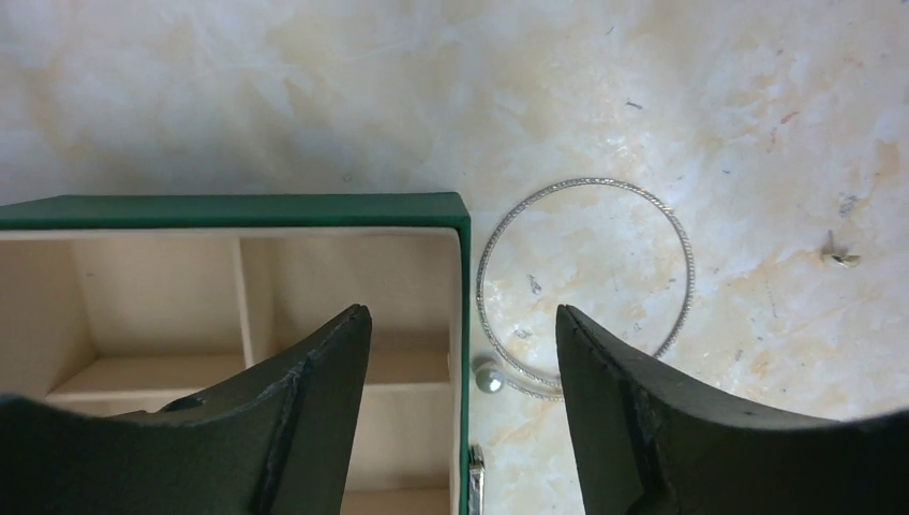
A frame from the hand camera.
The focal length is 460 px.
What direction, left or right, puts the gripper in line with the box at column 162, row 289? left
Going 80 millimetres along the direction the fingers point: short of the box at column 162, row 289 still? no
